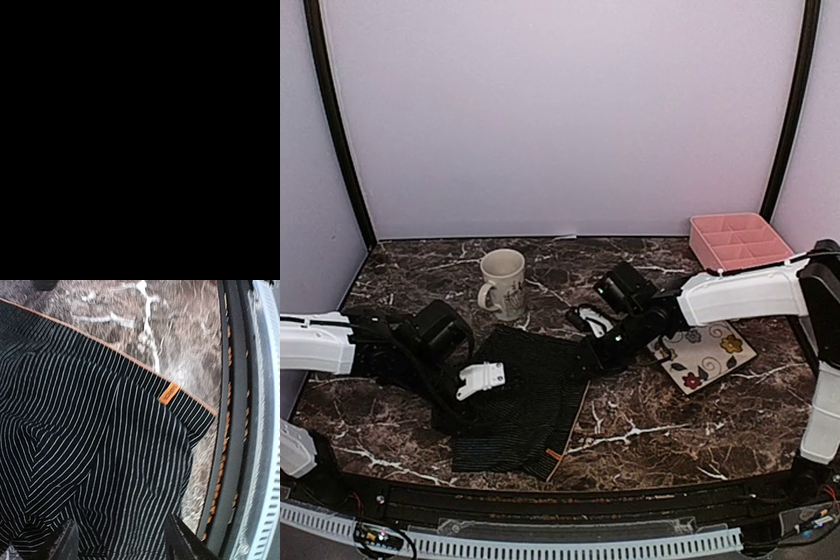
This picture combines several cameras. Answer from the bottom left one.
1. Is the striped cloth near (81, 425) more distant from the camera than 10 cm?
Yes.
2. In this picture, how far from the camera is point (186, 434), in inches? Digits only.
6.7
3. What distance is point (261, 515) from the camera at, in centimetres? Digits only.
19.7
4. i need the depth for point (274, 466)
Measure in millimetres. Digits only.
211
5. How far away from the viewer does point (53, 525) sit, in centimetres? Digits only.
15.0
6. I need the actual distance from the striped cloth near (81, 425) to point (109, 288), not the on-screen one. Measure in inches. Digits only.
6.9
